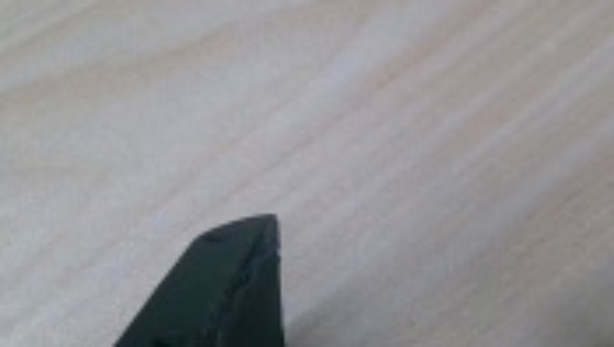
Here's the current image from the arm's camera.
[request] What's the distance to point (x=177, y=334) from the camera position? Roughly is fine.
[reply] I'd say 7cm.
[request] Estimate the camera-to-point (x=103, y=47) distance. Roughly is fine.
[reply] Roughly 14cm.
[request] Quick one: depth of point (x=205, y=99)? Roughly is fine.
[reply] Maybe 14cm.
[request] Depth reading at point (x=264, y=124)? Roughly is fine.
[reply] About 13cm.
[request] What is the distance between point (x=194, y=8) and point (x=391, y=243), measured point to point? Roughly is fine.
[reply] Approximately 6cm.
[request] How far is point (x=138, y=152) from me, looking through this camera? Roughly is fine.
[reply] Maybe 13cm.
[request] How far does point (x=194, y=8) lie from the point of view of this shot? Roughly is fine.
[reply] Estimated at 15cm.
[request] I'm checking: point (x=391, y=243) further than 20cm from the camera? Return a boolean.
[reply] false
